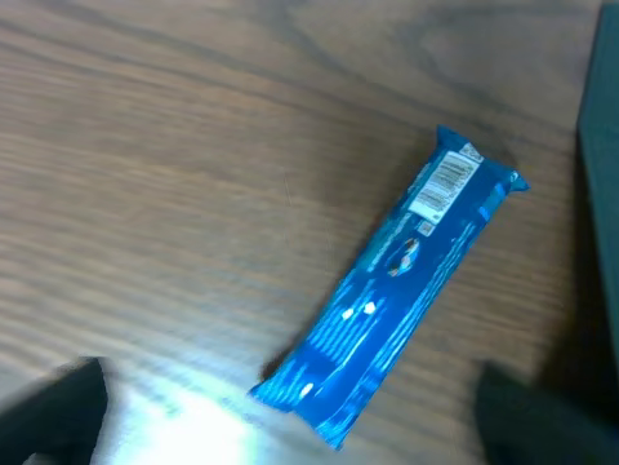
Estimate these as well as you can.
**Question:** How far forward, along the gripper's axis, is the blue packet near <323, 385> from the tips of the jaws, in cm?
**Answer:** 8.1

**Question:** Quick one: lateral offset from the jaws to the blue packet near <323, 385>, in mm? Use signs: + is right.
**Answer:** 18

